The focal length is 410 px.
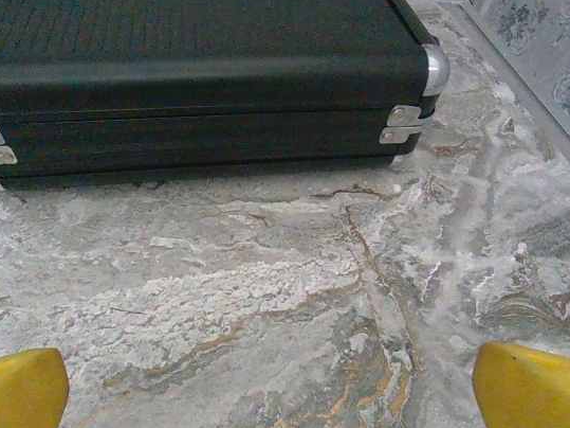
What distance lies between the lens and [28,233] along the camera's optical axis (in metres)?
0.173

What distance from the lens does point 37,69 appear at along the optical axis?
14.2 cm

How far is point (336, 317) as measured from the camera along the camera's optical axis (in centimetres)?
16.6

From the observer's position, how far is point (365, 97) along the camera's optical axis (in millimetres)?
171

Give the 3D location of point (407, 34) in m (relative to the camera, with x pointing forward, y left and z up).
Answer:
(0.179, -0.053, 0.078)

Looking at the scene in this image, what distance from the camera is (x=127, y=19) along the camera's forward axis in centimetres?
16.5

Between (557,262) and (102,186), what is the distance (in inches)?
8.53

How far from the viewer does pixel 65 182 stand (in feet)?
0.584

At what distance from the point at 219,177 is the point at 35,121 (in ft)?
0.272

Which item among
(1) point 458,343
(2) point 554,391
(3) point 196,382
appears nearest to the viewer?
(2) point 554,391

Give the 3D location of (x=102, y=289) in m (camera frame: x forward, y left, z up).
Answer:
(0.162, 0.073, -0.030)

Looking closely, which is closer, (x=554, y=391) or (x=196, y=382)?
(x=554, y=391)

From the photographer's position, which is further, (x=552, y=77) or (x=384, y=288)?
(x=552, y=77)

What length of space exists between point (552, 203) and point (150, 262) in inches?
7.97

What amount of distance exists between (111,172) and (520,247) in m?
0.192

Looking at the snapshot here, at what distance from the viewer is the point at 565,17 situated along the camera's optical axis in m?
0.347

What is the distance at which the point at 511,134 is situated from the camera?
25.0cm

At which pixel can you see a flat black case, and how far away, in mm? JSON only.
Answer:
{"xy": [181, 61], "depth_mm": 153}
